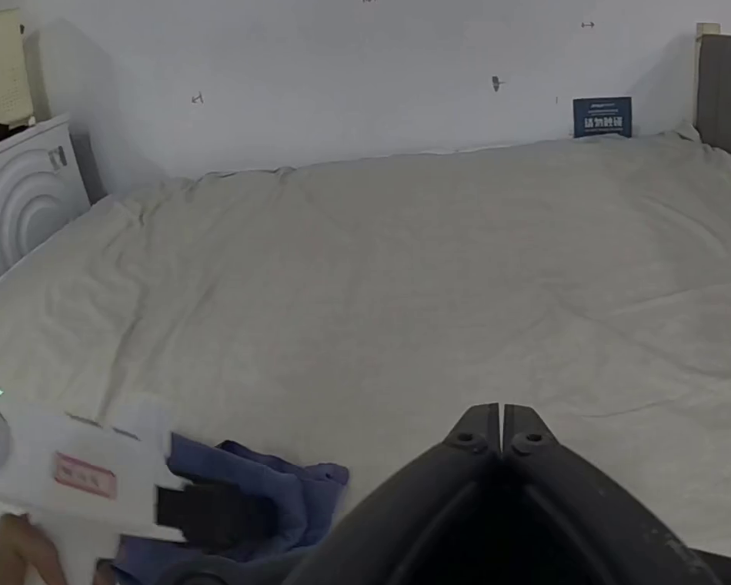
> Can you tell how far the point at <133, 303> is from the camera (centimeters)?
Approximately 73.1 centimeters
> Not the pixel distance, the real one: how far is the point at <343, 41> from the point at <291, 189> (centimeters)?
Approximately 46.4 centimeters
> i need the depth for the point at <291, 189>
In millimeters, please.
Approximately 1088 millimeters
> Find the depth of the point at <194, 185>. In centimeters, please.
Approximately 132.1 centimeters
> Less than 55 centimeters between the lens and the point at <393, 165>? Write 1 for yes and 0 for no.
0
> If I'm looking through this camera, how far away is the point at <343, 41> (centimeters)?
Approximately 112.6 centimeters
